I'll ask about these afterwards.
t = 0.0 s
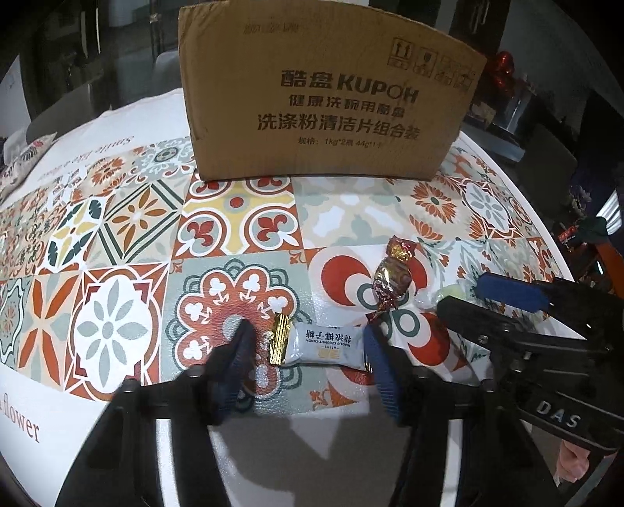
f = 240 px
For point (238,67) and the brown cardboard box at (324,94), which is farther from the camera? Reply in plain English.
the brown cardboard box at (324,94)
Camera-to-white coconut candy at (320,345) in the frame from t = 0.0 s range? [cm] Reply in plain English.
About 11.3 cm.
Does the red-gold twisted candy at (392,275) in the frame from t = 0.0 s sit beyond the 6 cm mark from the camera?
Yes.
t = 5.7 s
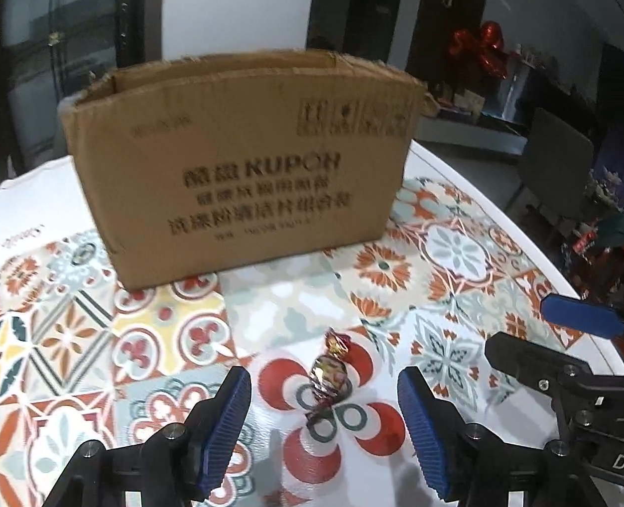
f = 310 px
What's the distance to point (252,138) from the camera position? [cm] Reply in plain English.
That's 17.0 cm.
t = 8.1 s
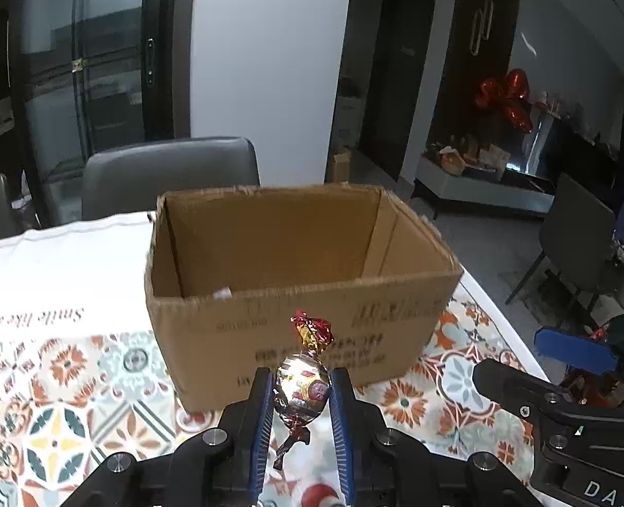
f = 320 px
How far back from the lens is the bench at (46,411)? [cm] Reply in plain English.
Roughly 21.4 cm from the viewpoint.
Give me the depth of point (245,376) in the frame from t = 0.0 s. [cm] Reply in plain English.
That's 11.1 cm.
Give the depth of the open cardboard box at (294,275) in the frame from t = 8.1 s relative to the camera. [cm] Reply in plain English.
37.4 cm, roughly.
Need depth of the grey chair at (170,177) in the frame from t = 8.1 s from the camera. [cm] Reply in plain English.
57.3 cm or so.
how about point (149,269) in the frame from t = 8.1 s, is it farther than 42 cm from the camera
No.
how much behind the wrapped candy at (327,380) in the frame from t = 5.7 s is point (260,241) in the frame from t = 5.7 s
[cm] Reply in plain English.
Looks like 6.7 cm.
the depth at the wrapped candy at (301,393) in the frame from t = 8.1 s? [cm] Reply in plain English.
Approximately 10.4 cm.
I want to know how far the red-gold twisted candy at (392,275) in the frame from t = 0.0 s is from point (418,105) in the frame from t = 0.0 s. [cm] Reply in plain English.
approx 13.8 cm
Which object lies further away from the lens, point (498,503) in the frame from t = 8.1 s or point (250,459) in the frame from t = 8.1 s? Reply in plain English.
That would be point (250,459) in the frame from t = 8.1 s.
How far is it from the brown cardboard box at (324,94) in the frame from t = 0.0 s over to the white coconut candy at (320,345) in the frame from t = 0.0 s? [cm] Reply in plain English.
Straight line: 15.9 cm.
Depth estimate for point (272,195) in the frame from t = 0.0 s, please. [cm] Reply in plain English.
Somewhere near 18.4 cm.
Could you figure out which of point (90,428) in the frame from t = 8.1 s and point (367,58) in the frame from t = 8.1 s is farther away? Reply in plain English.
It's point (367,58) in the frame from t = 8.1 s.
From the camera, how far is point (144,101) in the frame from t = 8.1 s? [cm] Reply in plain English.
108.5 cm from the camera.
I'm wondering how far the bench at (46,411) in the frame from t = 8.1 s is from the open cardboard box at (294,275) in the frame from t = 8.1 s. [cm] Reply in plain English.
~32.9 cm
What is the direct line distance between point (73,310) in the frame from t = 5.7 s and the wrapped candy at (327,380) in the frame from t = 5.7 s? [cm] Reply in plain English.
It's about 21.4 cm.
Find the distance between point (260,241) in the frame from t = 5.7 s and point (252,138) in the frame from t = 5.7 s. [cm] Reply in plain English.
roughly 8.4 cm
